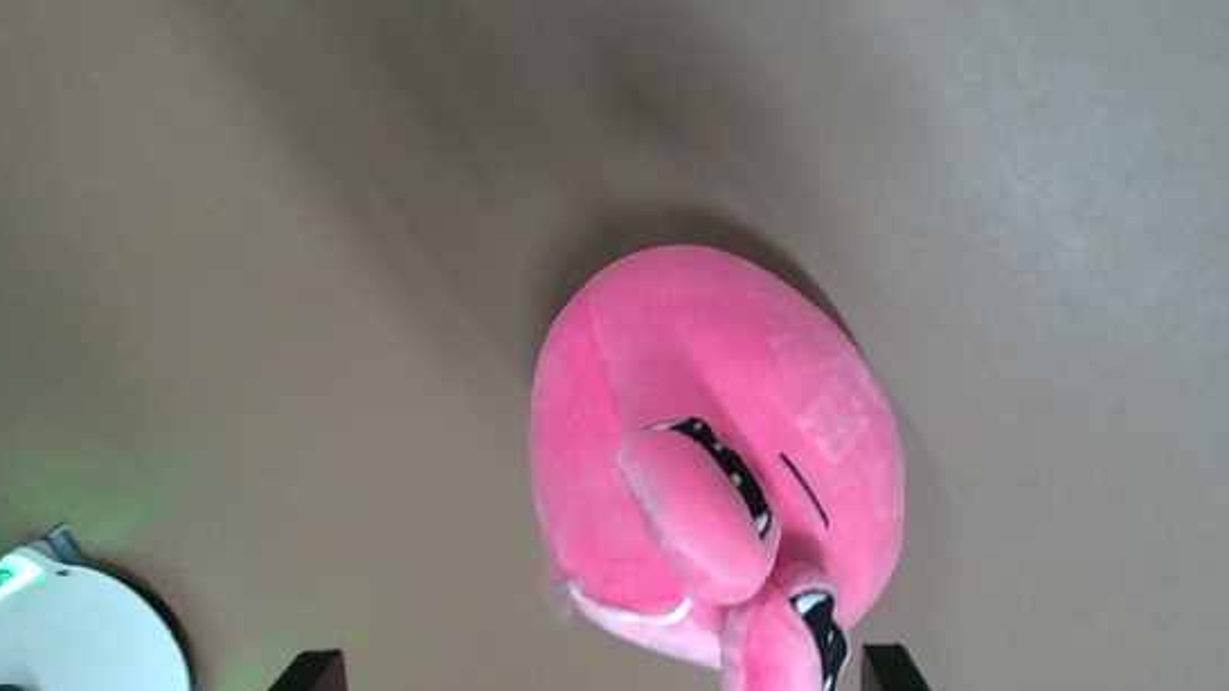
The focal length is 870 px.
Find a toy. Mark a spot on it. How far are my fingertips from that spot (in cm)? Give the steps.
Where the fingertips would meet: pixel (606, 663), depth ≈ 16.4 cm
Toy: pixel (716, 480), depth ≈ 25.9 cm
Ahead = object depth - fingertip depth = 25.9 - 16.4 = 9.5 cm
Right of the fingertips ≈ 2.7 cm
Down from the fingertips ≈ -2.0 cm
Straight-line distance = √(ahead² + right² + down²) = √(9.5² + 2.7² + (-2.0)²) = 10.1 cm
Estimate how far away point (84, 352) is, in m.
0.531
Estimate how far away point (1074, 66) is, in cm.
35.6
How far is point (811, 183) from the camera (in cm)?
39.6
